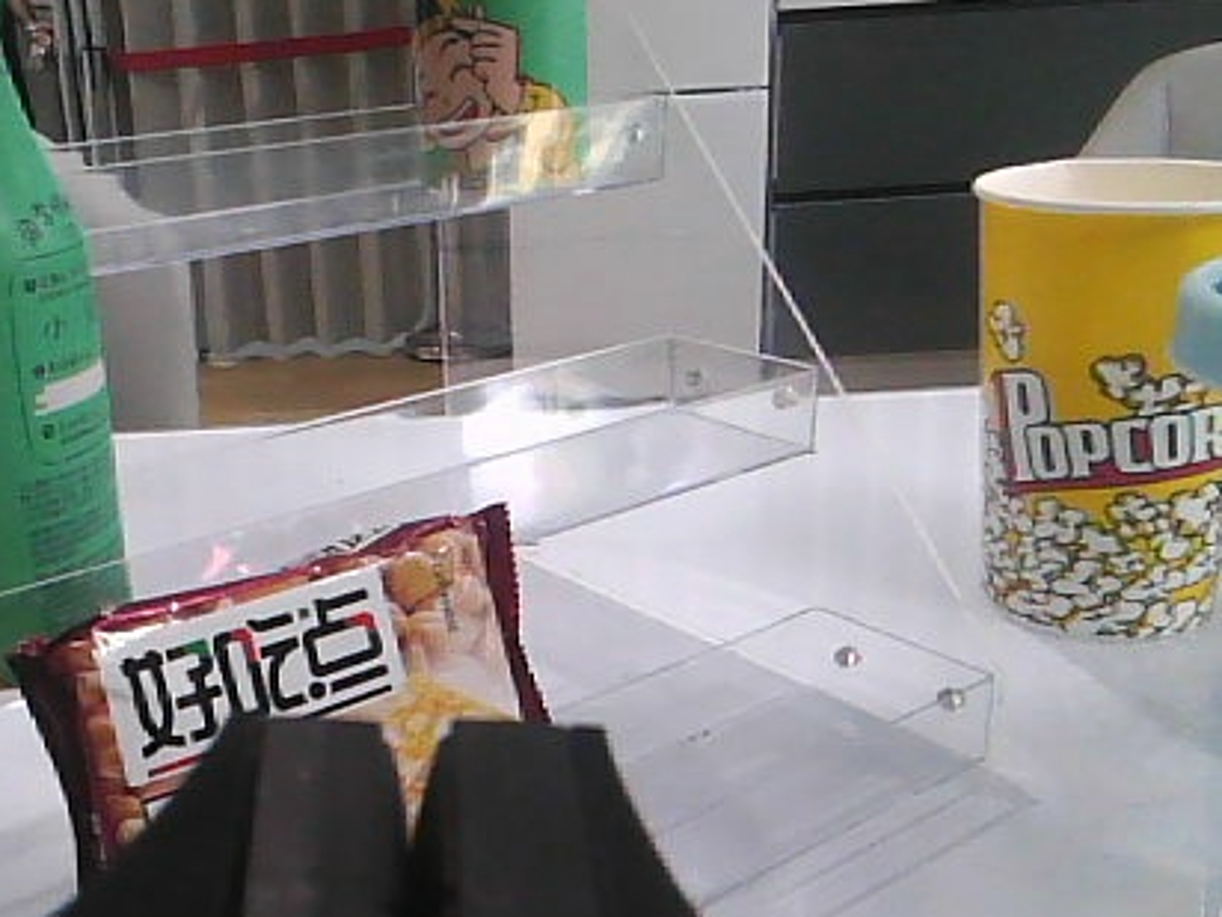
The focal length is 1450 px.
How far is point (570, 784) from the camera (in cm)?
10.3
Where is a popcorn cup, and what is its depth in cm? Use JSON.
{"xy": [1110, 452], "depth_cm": 55.5}
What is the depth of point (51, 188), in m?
0.360
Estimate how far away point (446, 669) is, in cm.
39.3
